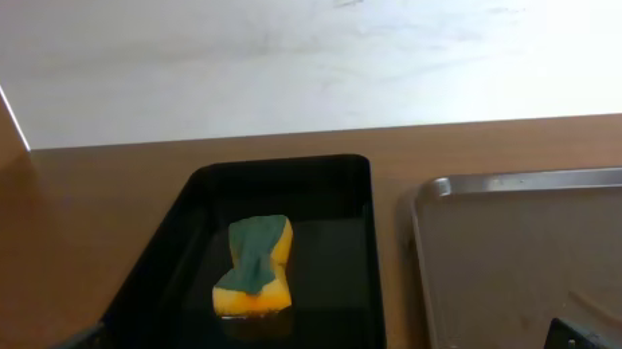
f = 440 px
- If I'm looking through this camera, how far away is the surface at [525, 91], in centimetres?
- Around 57.4 cm
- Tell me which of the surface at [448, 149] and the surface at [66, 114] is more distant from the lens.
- The surface at [66, 114]
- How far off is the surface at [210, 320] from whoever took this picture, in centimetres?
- Around 33.7 cm
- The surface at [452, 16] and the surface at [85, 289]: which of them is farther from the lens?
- The surface at [452, 16]
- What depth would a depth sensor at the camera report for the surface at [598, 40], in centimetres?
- Around 53.1 cm
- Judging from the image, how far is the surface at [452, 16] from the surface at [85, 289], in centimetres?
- Around 50.4 cm
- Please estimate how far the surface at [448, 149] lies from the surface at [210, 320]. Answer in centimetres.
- Around 35.1 cm
